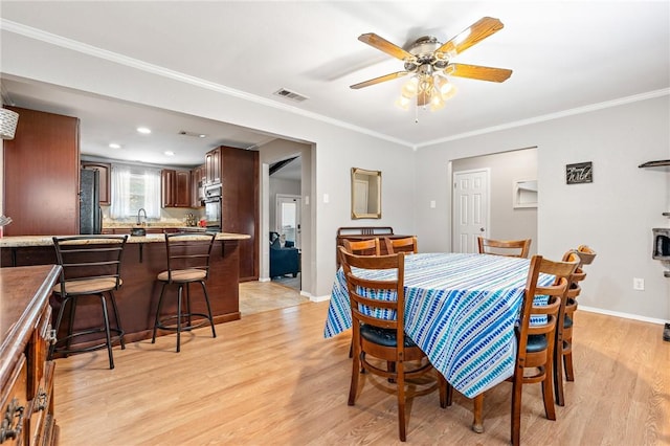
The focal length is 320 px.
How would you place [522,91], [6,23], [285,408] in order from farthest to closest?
[522,91], [6,23], [285,408]

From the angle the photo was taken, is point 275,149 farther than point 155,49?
Yes

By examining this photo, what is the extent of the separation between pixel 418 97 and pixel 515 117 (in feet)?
6.99

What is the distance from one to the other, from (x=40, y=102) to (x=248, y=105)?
7.82 ft

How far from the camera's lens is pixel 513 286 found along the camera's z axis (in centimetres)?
152

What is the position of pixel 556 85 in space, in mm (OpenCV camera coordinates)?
(2140, -1330, 3070)

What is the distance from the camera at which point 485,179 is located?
217 inches

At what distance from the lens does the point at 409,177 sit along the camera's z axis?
17.6 ft

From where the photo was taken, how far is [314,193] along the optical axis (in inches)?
161

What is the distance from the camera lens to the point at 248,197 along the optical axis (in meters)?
5.43

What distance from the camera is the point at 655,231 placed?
123 inches

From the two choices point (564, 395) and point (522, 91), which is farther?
point (522, 91)

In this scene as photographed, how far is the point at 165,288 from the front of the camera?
288 centimetres

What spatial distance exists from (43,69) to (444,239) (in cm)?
492

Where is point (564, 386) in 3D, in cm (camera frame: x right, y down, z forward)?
(145, 103, 200)

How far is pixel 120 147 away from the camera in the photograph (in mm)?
5461

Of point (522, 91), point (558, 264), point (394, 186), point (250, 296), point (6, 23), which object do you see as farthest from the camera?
point (394, 186)

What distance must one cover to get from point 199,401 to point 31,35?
2705mm

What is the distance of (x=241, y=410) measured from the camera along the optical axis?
68.6 inches

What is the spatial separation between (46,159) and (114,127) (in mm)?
1129

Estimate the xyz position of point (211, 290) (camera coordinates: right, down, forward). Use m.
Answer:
(-1.24, 0.68, 3.21)

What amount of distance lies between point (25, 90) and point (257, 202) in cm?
305

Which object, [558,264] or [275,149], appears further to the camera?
[275,149]
